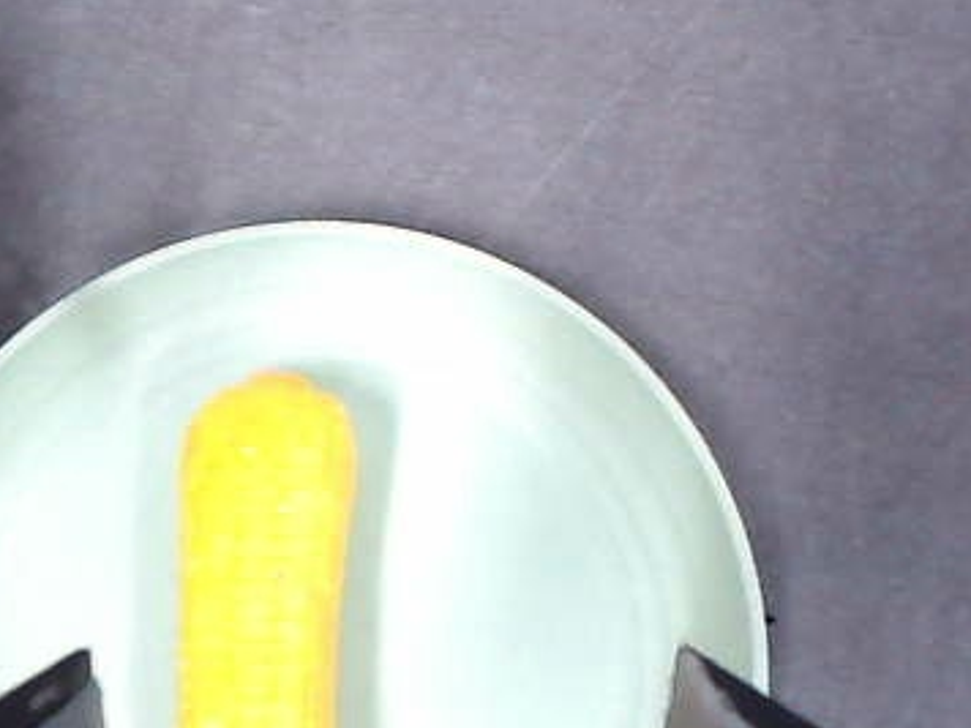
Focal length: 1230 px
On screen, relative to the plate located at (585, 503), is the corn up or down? Down
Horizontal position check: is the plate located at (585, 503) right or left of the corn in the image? Right
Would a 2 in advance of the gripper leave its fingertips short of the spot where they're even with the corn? Yes
